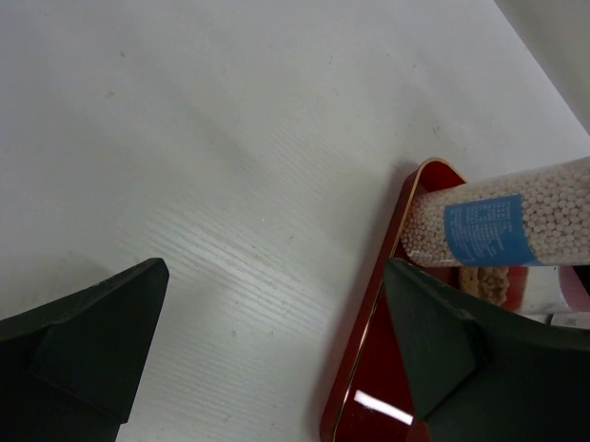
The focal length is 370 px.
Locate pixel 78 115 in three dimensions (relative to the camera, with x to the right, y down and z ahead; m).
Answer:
(-0.108, -0.053, 0.182)

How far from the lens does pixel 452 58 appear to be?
36.3 centimetres

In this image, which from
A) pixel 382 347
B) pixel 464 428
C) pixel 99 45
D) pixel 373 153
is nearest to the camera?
pixel 464 428

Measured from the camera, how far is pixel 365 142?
0.286 m

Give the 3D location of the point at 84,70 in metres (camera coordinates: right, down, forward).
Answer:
(-0.108, -0.077, 0.186)

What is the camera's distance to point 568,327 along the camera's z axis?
0.378m

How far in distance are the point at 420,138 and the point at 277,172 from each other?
0.149m

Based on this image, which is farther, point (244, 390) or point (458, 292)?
point (244, 390)

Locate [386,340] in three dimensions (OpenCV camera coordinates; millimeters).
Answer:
(66, 87, 269)

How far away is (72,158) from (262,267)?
0.117 metres

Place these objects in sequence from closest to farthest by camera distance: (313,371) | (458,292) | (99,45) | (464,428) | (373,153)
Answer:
(464,428), (458,292), (99,45), (313,371), (373,153)

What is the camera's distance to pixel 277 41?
0.253m

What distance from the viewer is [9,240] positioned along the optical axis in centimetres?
16.0

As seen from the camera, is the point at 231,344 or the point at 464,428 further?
the point at 231,344

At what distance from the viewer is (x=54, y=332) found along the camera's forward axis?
8.1 centimetres

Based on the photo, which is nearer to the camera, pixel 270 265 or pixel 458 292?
pixel 458 292

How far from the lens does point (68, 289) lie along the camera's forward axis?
0.170 meters

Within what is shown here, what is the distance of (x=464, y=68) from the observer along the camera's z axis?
373 millimetres

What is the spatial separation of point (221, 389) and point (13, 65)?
193 mm

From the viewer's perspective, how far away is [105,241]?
0.181 metres

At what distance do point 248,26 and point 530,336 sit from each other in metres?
0.241

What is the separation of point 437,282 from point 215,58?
18.8 centimetres

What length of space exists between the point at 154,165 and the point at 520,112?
0.408 m
